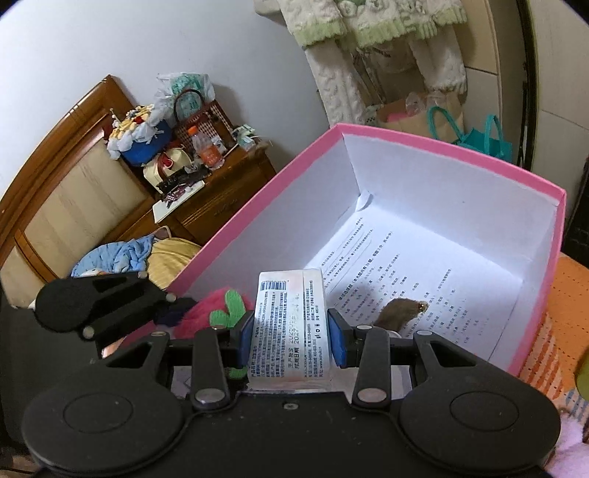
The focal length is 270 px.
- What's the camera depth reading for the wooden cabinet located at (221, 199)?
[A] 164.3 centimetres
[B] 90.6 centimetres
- [B] 90.6 centimetres
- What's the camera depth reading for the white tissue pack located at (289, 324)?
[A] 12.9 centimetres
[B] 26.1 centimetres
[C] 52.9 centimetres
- [A] 12.9 centimetres
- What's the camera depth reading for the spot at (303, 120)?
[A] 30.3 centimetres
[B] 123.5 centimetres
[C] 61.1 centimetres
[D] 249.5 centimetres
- [B] 123.5 centimetres
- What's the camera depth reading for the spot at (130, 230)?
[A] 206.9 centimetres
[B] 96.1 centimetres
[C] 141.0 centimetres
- [B] 96.1 centimetres
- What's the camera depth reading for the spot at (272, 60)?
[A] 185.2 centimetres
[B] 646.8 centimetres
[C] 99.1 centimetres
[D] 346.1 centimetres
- [C] 99.1 centimetres
